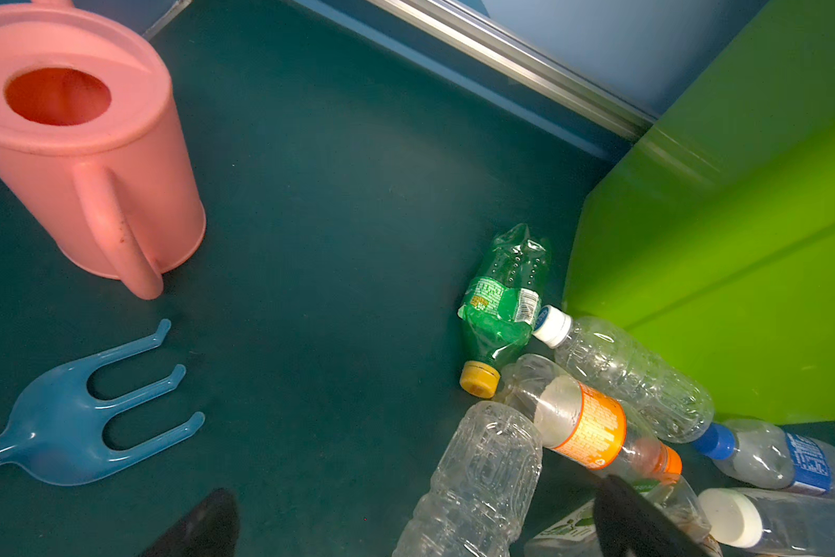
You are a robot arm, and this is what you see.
After swapping the positions of the crushed green bottle located at (499, 309) and the blue-capped bottle located at (780, 460) in an editor, which side of the blue-capped bottle located at (780, 460) is the crushed green bottle located at (499, 309) on, right or left? -> right
If the camera rolled a full turn around its lens axis, which side of the image would the blue-capped bottle located at (780, 460) be on, left or right? -> right
